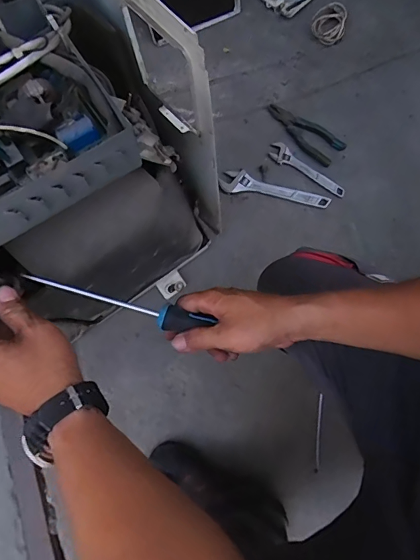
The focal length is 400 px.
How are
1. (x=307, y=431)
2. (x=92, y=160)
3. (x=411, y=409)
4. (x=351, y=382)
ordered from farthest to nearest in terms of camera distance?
(x=307, y=431)
(x=351, y=382)
(x=411, y=409)
(x=92, y=160)

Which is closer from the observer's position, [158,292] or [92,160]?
[92,160]

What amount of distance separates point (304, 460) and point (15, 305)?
58.3cm

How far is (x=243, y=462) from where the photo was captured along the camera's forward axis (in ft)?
2.55

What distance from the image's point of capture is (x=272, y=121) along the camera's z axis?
2.913 ft

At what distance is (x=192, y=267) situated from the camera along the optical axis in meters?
0.84

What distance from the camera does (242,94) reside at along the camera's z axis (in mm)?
913

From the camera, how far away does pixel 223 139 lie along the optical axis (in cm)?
89.6

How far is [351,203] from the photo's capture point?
0.84 m

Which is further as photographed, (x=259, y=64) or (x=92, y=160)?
(x=259, y=64)

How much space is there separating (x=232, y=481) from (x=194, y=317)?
1.447 ft

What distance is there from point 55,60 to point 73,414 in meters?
0.31

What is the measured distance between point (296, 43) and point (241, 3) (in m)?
0.18

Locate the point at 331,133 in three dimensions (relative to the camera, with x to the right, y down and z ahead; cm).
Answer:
(27.9, -33.5, 85.7)

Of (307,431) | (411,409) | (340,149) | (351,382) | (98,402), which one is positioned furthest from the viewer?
(340,149)

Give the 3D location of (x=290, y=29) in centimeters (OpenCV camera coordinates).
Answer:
(20.3, -63.9, 92.6)

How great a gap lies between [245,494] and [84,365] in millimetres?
370

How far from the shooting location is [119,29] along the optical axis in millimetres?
442

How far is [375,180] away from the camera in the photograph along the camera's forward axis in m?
0.83

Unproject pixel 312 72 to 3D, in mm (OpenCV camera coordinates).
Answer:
(249, -508, 898)

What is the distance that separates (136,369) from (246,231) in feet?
1.14

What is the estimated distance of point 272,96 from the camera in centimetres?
89.7
